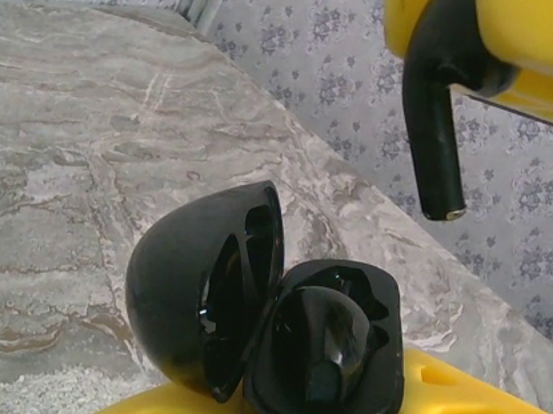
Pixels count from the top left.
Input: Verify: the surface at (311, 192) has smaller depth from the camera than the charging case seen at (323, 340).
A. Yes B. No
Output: B
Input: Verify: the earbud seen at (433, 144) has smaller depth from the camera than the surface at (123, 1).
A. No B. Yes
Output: B
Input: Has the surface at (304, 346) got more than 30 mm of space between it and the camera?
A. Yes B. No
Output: A
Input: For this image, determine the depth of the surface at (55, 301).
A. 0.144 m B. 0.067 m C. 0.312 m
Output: C
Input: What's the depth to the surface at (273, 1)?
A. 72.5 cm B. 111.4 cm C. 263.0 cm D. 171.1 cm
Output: A
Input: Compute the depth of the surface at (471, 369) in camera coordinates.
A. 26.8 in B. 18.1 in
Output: B
